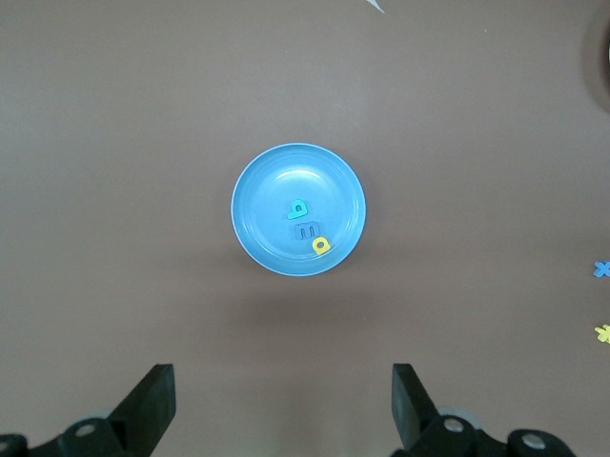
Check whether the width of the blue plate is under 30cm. Yes.
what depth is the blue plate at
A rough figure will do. 55cm.
